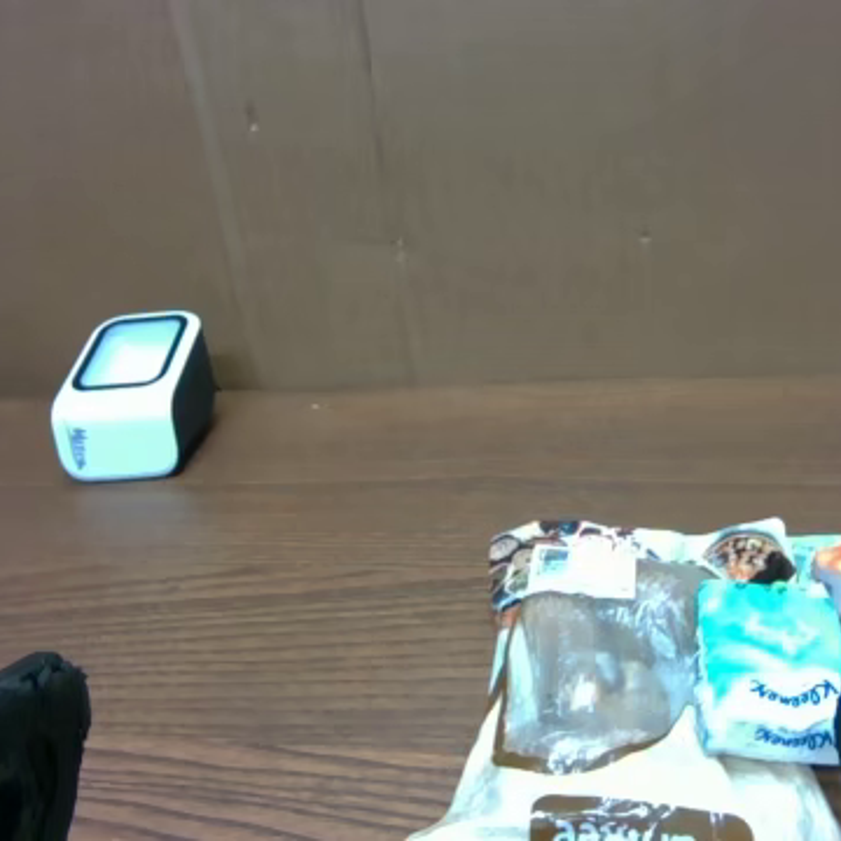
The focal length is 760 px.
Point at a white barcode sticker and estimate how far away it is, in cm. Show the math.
Pixel: (585, 568)
Edges: (532, 565), (635, 569)
Size in pixels = sqrt((635 - 532)^2 + (569 - 565)^2) = 103 px
True size ≈ 4.7 cm
Depth = focal length * true size / size in pixels = 760 * 4.7 / 103 = 34.7 cm
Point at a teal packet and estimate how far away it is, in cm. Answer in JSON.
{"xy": [772, 641], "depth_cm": 27.4}
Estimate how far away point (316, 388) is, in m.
0.675
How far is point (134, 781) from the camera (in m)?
0.309
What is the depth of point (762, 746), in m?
0.250
